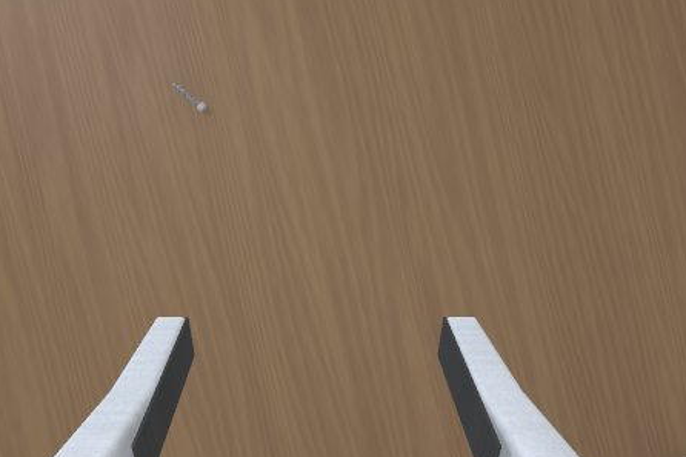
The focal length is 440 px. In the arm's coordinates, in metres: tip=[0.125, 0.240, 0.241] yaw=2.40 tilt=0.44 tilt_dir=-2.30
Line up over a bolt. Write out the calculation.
Bolt: pixel (189, 97)
Spot straight below the gripper: (317, 263)
Error right in the image ≈ -0.091 m
Error up in the image ≈ 0.119 m
Image right, in the arm's axes = (cos(yaw), sin(yaw)) = (cos(2.40), sin(2.40)) = (-0.737, 0.675)
Image up, in the arm's axes = (-sin(yaw), cos(yaw)) = (-0.675, -0.737)
Move = error right * image right + error up * image up = -0.091 * (-0.737, 0.675) + 0.119 * (-0.675, -0.737) = (-0.013, -0.149) m
New position = tip + move = (0.125, 0.240) + (-0.013, -0.149) = (0.112, 0.091) m
Distance to move = sqrt((-0.013)^2 + (-0.149)^2) = 0.150 m
Lined up to begin with (within 0.02 m)? 0.150 >= 0.02, so no
